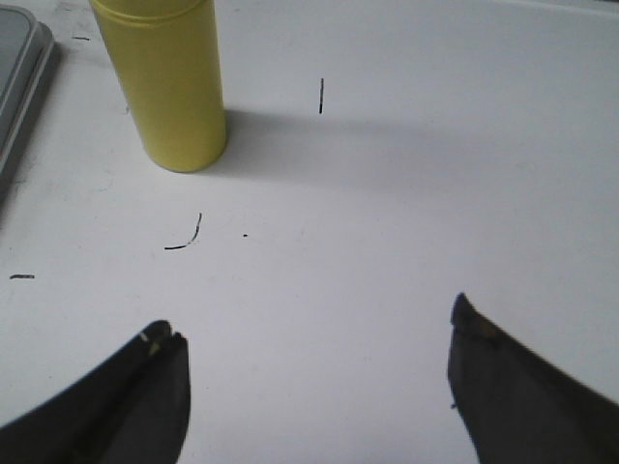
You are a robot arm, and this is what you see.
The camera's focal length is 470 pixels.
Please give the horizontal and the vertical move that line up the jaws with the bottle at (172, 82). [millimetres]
82 millimeters left, 48 millimeters up

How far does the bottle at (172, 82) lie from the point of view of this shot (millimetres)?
279 millimeters

